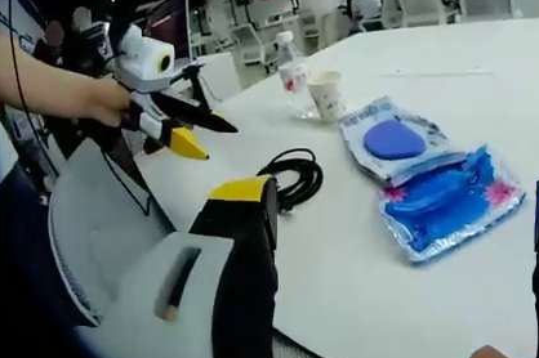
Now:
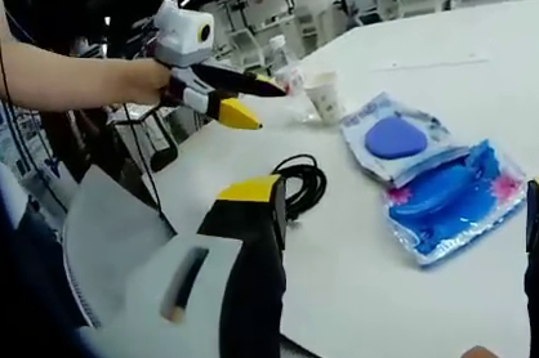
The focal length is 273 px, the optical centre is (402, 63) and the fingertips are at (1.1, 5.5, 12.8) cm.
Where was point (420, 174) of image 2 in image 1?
[416, 175]
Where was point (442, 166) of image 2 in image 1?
[438, 170]
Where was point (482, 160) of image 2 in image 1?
[479, 166]
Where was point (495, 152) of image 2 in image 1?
[492, 159]
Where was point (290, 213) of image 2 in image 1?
[285, 204]
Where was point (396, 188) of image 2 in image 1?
[392, 187]
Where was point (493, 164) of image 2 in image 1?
[488, 170]
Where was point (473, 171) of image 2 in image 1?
[469, 176]
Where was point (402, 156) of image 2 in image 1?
[400, 157]
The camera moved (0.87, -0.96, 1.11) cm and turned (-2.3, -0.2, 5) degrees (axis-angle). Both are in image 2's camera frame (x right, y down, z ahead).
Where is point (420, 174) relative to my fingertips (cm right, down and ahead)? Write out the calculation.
In image 1: (416, 175)
Lens distortion: small
Corrected for the turn = (416, 175) rotated by (2.3, 0.2, -5) degrees = (426, 161)
Disparity in y = 161 - 174 = -13 px
Pixels from centre = 161 - 63 = 98 px
Depth = (focal length * move down - pixels from centre * move ahead) / disparity = (273 * (-0.96) - 98 * 1.11) / (-13) = (-262.08 - 108.78) / (-13) = -370.86 / (-13) = 28.5 cm
Right of the camera ~ 2.0 cm
Down from the camera ~ 12.3 cm
Offset = (right, down, depth) - fingertips = (2.0, 12.3, 28.5) - (1.1, 5.5, 12.8) = (0.9, 6.8, 15.7) cm
Would the fingertips close on that exact spot? no
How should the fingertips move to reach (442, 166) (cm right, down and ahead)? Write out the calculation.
In image 1: (438, 170)
Lens distortion: small
Corrected for the turn = (438, 170) rotated by (2.3, 0.2, -5) degrees = (447, 154)
Disparity in y = 154 - 166 = -12 px
Pixels from centre = 154 - 63 = 91 px
Depth = (focal length * move down - pixels from centre * move ahead) / disparity = (273 * (-0.96) - 91 * 1.11) / (-12) = (-262.08 - 101.01) / (-12) = -363.09 / (-12) = 30.3 cm
Right of the camera ~ 4.8 cm
Down from the camera ~ 12.2 cm
Offset = (right, down, depth) - fingertips = (4.8, 12.2, 30.3) - (1.1, 5.5, 12.8) = (3.7, 6.7, 17.5) cm
Would the fingertips close on that exact spot? no
